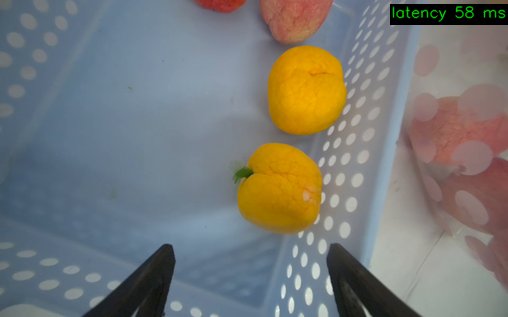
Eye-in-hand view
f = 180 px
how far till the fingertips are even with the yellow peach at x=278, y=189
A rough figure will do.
26 mm
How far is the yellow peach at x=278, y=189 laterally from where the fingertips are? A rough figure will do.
17 mm right
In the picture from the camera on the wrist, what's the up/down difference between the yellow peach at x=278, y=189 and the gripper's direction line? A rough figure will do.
20 mm up
